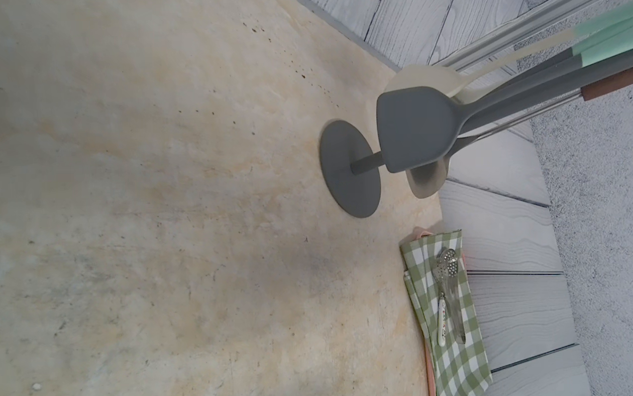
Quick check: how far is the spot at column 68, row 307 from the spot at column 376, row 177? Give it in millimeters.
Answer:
411 millimeters
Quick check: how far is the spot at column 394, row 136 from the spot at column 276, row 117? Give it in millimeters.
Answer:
139 millimeters
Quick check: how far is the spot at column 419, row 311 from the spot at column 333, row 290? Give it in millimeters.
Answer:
199 millimeters
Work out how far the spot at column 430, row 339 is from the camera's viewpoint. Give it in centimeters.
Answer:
52.2 centimeters
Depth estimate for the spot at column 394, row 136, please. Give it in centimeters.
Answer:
38.0 centimeters
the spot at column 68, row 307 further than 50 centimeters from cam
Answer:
Nope
